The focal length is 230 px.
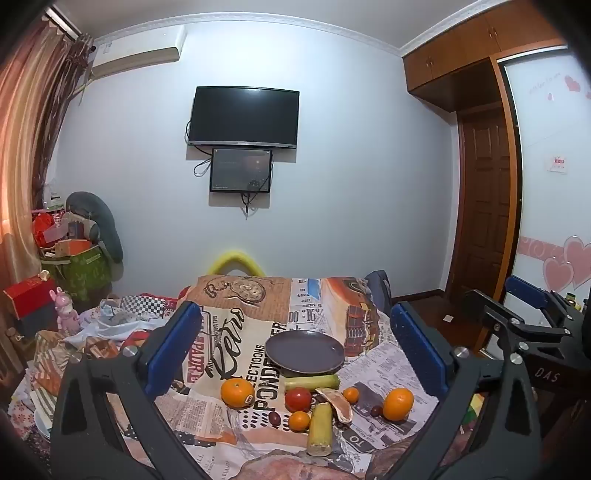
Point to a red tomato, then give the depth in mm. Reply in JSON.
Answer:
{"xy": [297, 399], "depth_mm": 325}

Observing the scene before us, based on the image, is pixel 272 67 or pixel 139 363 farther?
pixel 272 67

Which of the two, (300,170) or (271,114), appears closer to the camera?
(271,114)

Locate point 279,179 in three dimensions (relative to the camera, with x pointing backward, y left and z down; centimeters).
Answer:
(-151.6, 11.6, -40.1)

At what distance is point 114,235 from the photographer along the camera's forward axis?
1.204m

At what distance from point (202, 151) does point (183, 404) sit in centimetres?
144.9

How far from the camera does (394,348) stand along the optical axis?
20.20 inches

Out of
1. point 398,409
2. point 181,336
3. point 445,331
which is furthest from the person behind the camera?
point 445,331

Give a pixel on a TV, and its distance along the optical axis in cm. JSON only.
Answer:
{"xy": [244, 116], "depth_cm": 131.5}

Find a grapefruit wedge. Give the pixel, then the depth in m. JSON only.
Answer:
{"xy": [338, 403], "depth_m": 0.314}

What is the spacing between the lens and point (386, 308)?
1.567 meters

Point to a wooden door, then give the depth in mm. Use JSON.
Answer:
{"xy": [484, 207], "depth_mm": 1548}

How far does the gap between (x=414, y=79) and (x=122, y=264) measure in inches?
113.60

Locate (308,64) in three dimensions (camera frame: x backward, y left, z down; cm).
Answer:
(-138.9, -9.8, -134.6)

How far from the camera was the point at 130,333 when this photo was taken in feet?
1.768

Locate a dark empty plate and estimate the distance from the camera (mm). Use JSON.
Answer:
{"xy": [305, 351], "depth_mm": 513}

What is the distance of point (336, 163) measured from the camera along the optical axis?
1588 millimetres

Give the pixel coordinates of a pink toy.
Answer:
[67,314]

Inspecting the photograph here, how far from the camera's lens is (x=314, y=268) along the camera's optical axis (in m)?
1.698

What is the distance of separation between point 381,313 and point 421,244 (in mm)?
1511

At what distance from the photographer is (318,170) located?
1.567 metres

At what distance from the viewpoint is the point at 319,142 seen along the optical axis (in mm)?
1532

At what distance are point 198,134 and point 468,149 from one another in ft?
7.820
